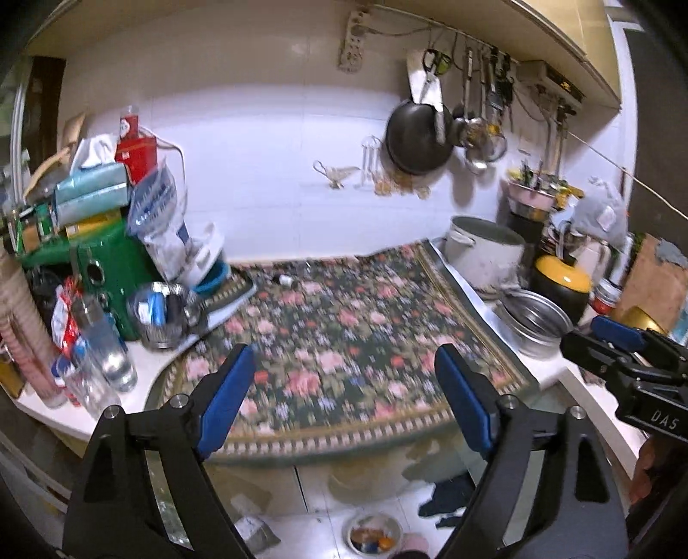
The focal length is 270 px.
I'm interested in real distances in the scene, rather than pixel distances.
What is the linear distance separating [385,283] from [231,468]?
0.575 meters

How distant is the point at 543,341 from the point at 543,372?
6.8cm

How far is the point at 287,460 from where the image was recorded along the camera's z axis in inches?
11.17

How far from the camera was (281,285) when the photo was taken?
2.152ft

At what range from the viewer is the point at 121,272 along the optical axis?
14.21 inches

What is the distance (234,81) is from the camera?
1.486ft

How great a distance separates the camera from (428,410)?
1.216 ft

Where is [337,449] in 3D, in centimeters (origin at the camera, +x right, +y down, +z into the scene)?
(-0.8, 23.4, 30.5)

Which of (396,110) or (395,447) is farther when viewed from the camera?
(396,110)

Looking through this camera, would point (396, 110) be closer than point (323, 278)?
Yes

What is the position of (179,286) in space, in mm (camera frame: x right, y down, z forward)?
(-348, 18, 481)

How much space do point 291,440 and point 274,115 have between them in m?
0.655

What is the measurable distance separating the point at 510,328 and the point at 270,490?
608mm

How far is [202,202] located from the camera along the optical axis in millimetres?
578

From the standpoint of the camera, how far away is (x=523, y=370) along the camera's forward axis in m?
0.440

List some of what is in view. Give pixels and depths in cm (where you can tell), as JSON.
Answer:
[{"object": "small bin", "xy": [373, 535]}, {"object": "black pan", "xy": [419, 137], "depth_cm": 56.9}, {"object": "white pot", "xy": [486, 253], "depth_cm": 59.6}, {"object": "green box", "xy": [112, 266]}, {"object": "floral mat", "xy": [344, 335], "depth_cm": 51.9}]

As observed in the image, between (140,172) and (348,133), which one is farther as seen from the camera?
(348,133)

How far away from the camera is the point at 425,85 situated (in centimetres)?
49.5
